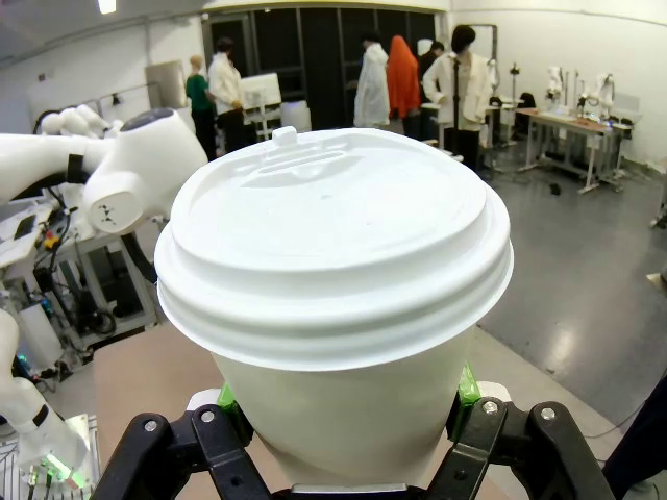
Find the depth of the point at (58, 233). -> 1.8 m
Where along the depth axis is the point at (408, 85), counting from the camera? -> 4.4 m
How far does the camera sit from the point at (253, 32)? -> 5.5 m
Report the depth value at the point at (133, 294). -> 2.3 m
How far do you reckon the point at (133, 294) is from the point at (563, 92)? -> 5.2 m
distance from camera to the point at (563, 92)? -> 4.0 m
